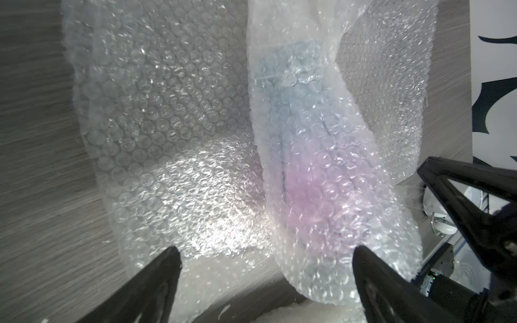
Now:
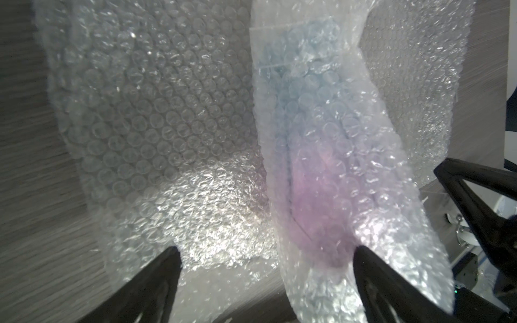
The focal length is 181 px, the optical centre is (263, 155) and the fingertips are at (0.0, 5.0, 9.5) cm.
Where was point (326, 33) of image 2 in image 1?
[309, 51]
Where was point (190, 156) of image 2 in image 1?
[192, 156]
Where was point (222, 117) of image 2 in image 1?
[220, 121]
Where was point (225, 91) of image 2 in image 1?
[222, 99]
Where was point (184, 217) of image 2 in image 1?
[187, 211]
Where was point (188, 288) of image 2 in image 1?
[191, 274]
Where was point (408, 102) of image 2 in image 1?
[383, 107]
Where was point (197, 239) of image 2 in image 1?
[198, 231]
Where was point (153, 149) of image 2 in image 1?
[160, 150]
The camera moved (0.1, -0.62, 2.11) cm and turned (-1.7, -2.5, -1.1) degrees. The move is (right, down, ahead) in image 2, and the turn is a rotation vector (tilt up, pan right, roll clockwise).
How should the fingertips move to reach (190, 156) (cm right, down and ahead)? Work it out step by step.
Same point in image 1: (192, 156)
Lens distortion: small
Without the rotation = (192, 156) rotated by (1.7, 2.5, 1.1) degrees = (201, 149)
Disparity in x = 201 − 190 = 11 px
Pixels from centre = 201 − 263 = -62 px
Depth = (focal length × move right − pixels from centre × move ahead) ÷ disparity = (181 × 0.1 − (-62) × 2.11) ÷ 11 = (18.1 − (-130.82)) ÷ 11 = 148.92 ÷ 11 = 13.5 cm
Right of the camera = (x − centre x) × depth ÷ focal length = (190 − 263) × 13.5 ÷ 181 = -5.4 cm
Down from the camera = (y − centre y) × depth ÷ focal length = (156 − 155) × 13.5 ÷ 181 = 0.1 cm
From the fingertips = (right, down, depth) − fingertips = (-5.4, 0.1, 13.5) − (0.0, 5.0, 9.5) = (-5.4, -4.9, 4.0) cm
Between the fingers? no
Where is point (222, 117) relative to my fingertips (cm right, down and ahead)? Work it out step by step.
Same point in image 1: (220, 121)
Lens distortion: small
Without the rotation = (220, 121) rotated by (1.7, 2.5, 1.1) degrees = (229, 115)
Disparity in x = 229 − 222 = 7 px, too small to triangulate
Estimated depth ≈ 14.1 cm
Right of the camera ≈ -3.2 cm
Down from the camera ≈ -2.8 cm
From the fingertips = (right, down, depth) − fingertips = (-3.2, -2.8, 14.1) − (0.0, 5.0, 9.5) = (-3.2, -7.8, 4.6) cm
Between the fingers? no
